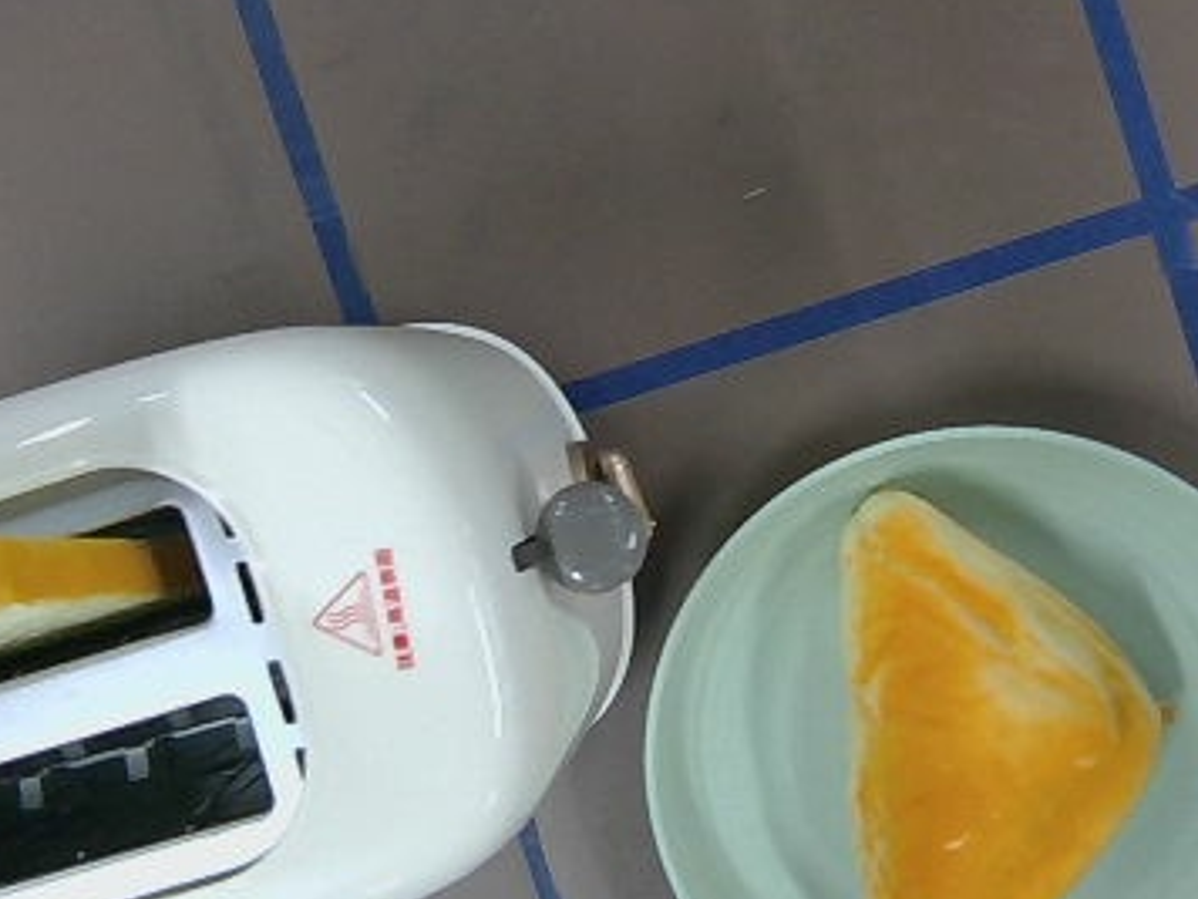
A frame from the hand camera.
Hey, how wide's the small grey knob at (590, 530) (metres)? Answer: 0.024m.
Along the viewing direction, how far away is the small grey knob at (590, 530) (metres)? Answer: 0.338m.
